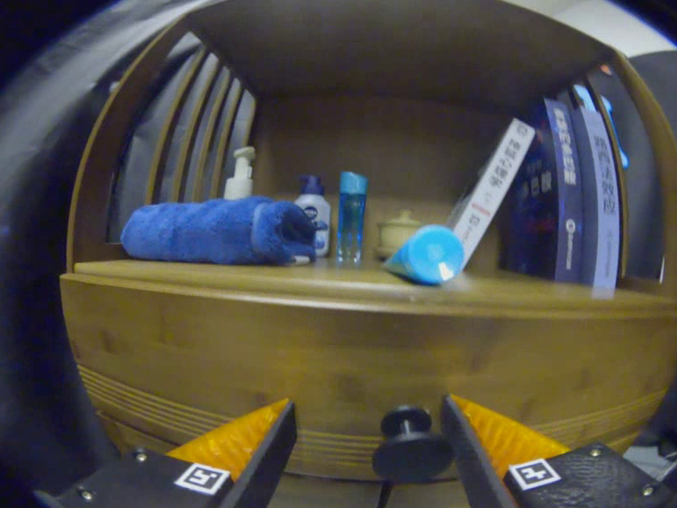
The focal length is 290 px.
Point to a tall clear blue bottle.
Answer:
(353,217)

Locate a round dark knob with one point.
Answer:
(410, 447)

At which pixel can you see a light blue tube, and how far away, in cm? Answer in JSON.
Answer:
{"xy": [426, 255], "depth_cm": 15.4}

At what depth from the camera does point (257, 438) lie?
95 mm

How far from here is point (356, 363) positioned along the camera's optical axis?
0.13m

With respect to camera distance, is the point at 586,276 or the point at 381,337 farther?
the point at 586,276

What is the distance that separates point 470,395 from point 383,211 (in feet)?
1.30

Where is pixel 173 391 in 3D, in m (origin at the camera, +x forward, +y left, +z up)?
(0.142, 0.106, -0.091)

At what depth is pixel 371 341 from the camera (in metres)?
0.13

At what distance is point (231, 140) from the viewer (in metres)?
0.44

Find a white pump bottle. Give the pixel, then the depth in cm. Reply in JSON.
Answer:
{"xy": [240, 174], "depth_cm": 40.9}

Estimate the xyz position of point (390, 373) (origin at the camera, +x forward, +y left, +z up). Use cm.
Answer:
(12.9, -2.4, -6.5)

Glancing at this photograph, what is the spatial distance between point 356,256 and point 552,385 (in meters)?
0.33

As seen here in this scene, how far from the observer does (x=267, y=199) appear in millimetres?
251

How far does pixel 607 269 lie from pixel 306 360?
12.27 inches

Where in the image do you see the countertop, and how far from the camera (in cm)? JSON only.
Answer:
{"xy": [509, 294], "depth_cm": 14.4}

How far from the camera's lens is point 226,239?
212 millimetres

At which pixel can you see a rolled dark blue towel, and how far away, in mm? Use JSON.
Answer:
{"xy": [212, 231], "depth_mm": 212}

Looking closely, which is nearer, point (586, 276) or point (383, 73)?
point (586, 276)

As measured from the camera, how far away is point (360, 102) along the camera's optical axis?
1.634 feet

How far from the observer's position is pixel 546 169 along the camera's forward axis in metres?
0.28

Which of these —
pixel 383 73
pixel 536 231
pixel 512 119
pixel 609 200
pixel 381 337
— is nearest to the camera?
pixel 381 337

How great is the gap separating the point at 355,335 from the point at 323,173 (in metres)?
0.42
